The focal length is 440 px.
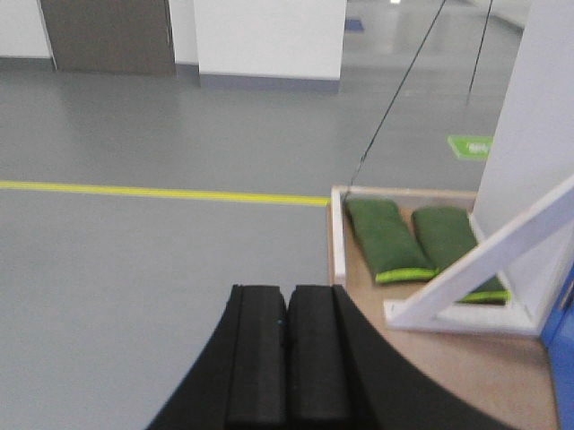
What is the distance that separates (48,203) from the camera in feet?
5.953

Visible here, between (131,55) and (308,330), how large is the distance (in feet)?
11.793

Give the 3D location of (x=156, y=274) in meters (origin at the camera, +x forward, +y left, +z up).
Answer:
(1.450, 0.424, -0.248)

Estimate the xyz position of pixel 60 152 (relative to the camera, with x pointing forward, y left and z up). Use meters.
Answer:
(2.226, 1.127, 0.231)

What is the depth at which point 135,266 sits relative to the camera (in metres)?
1.484

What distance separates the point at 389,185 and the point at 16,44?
3.050m

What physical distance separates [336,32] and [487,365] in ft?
7.568

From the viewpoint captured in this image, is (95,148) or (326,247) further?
(95,148)

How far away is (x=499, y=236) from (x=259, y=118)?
5.986ft

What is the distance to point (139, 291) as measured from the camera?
54.37 inches

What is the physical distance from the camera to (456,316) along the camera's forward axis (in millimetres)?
1244

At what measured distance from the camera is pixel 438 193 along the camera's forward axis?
5.677 feet

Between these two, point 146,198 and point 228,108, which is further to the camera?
point 228,108

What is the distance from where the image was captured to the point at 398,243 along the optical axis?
1.439 metres

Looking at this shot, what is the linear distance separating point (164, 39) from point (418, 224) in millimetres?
2463

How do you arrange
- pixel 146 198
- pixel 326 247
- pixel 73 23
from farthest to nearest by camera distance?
pixel 73 23 → pixel 146 198 → pixel 326 247

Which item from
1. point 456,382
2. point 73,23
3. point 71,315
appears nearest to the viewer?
point 456,382

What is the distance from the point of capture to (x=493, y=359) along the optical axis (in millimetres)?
1159

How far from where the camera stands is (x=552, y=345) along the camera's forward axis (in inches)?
45.20

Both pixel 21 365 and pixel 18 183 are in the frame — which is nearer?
pixel 21 365

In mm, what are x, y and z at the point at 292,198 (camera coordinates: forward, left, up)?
(1876, -27, 3)

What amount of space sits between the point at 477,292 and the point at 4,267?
59.19 inches

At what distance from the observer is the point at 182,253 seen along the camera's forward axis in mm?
1543
